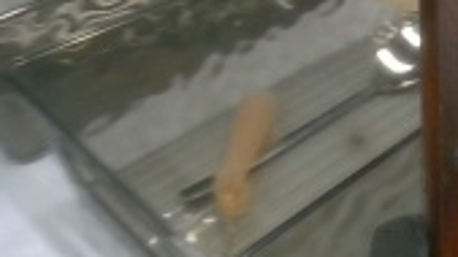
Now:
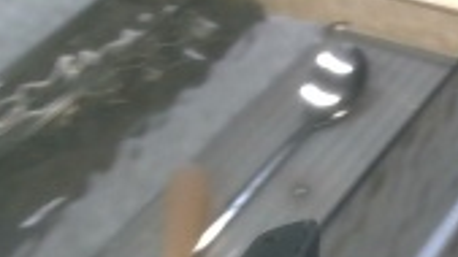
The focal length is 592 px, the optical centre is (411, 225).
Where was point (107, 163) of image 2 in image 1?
[192, 69]
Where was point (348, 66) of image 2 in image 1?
[424, 43]
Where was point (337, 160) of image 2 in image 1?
[394, 123]
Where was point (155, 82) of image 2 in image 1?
[247, 14]
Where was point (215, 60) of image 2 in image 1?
[305, 10]
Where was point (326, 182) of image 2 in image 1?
[381, 139]
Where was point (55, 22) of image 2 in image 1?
out of view
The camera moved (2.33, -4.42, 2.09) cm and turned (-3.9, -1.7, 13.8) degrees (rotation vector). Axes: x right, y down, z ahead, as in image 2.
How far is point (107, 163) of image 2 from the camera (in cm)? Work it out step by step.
Same point in image 1: (192, 69)
Lens distortion: small
Corrected for the turn = (192, 69) rotated by (3.9, 1.7, -13.8) degrees = (172, 83)
Shift in y = 83 − 163 = -80 px
Pixels from centre = 83 − 225 = -142 px
Depth = (focal length × move down − pixels from centre × move ahead) ÷ shift = (592 × (-4.42) − (-142) × 2.09) ÷ (-80) = (-2616.64 − (-296.78)) ÷ (-80) = -2319.86 ÷ (-80) = 29.0 cm
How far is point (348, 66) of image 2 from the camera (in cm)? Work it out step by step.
Same point in image 1: (424, 43)
Lens distortion: small
Corrected for the turn = (424, 43) rotated by (3.9, 1.7, -13.8) degrees = (392, -2)
Shift in y = -2 − 66 = -68 px
Pixels from centre = -2 − 225 = -227 px
Depth = (focal length × move down − pixels from centre × move ahead) ÷ shift = (592 × (-4.42) − (-227) × 2.09) ÷ (-68) = (-2616.64 − (-474.43)) ÷ (-68) = -2142.21 ÷ (-68) = 31.5 cm
